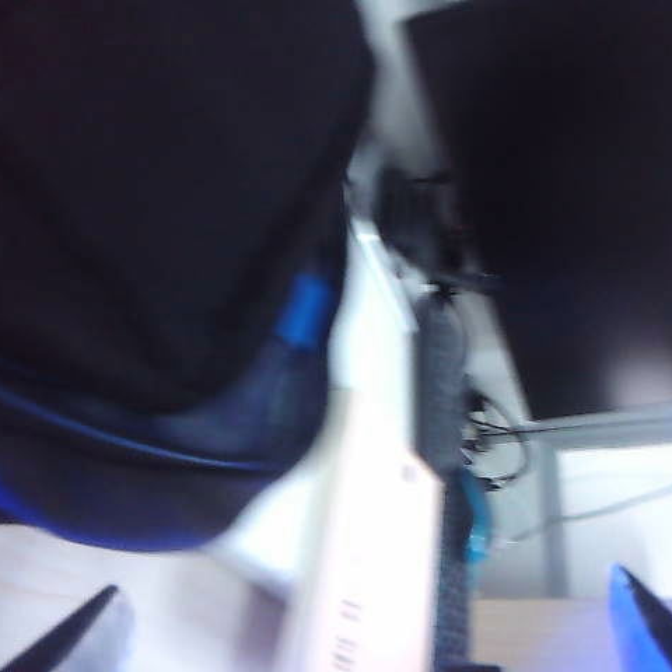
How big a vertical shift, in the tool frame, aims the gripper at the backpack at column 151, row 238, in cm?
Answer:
up by 0.8
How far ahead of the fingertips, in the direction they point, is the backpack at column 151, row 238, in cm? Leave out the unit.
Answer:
12.8
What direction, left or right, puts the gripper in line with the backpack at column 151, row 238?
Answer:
left
